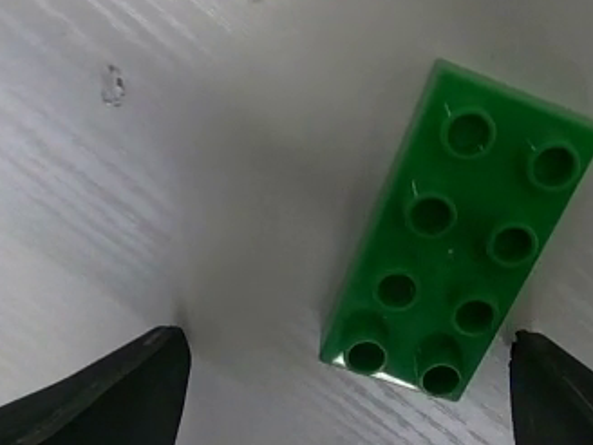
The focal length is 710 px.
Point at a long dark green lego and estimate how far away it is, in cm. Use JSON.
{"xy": [492, 161], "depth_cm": 12.5}
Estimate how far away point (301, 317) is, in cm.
15.1
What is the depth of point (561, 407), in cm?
10.2
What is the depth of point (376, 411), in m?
0.163
